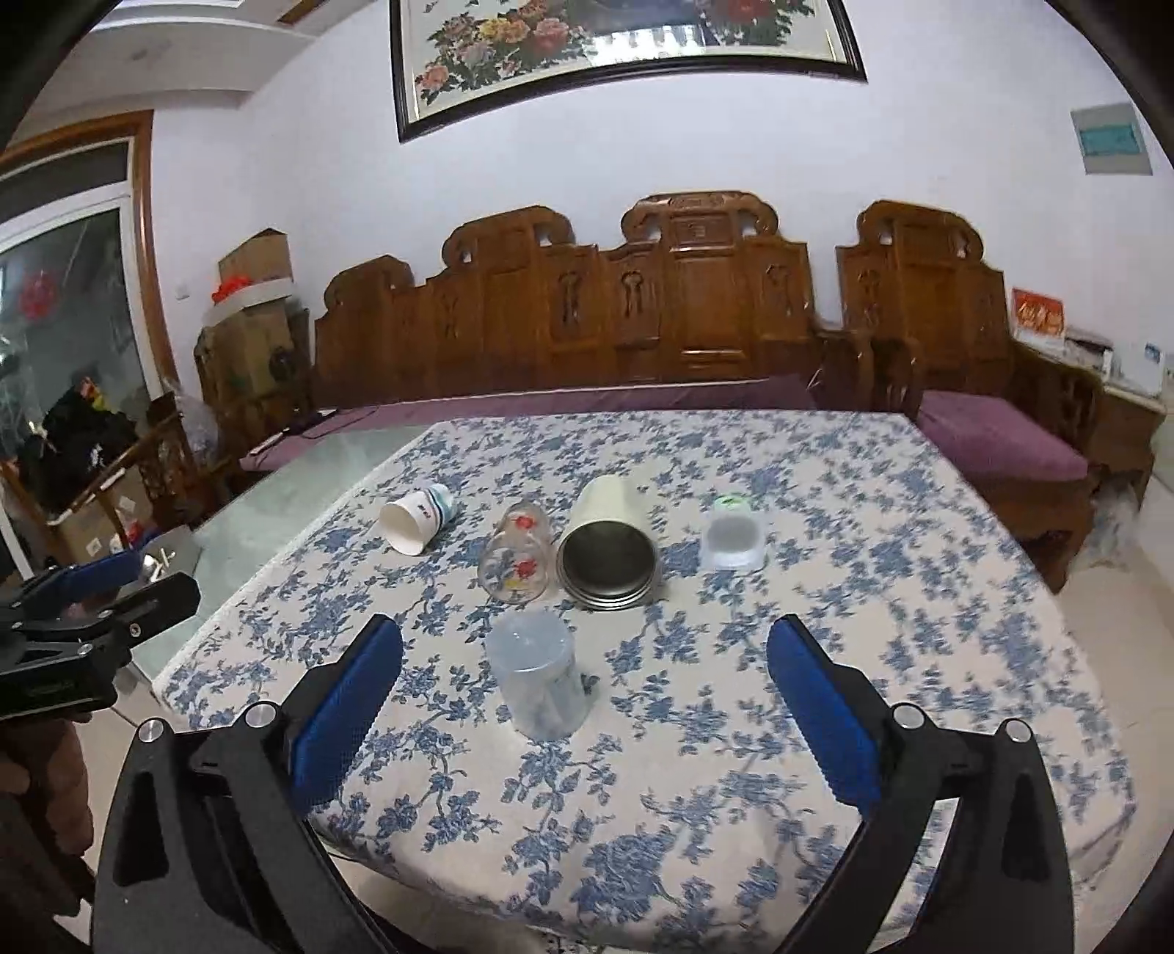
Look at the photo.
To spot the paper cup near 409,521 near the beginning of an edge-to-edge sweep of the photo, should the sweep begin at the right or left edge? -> left
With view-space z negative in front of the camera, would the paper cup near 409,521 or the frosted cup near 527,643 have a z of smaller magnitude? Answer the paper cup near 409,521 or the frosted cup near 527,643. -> the frosted cup
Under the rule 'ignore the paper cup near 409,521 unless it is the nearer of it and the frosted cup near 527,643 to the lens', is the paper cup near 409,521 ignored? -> yes
